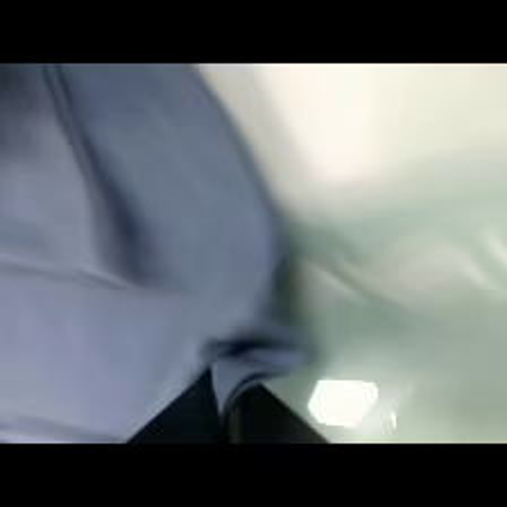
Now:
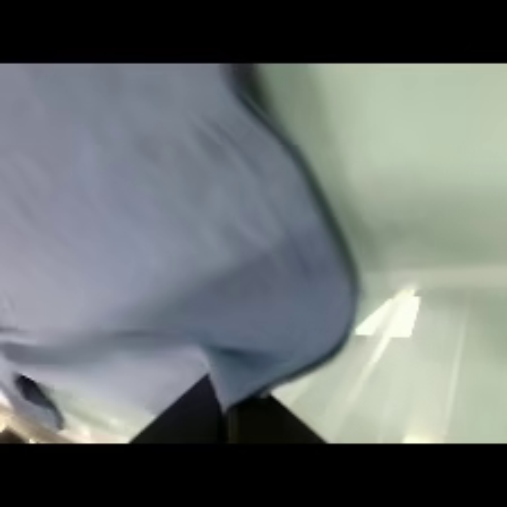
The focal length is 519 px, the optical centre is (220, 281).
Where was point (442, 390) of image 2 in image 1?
out of view
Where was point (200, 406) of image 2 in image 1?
on the gripper
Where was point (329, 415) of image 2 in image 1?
out of view
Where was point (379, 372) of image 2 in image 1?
out of view
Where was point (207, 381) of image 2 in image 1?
on the gripper
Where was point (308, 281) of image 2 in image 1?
out of view
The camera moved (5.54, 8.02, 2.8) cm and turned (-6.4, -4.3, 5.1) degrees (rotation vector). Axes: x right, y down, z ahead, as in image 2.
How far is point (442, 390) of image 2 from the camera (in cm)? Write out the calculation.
In image 1: out of view, so can't triangulate
Depth by eye ≈ 16.7 cm
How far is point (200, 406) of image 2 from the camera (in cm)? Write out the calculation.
In image 1: it moves with the camera, so can't triangulate
Depth by eye ≈ 15.4 cm
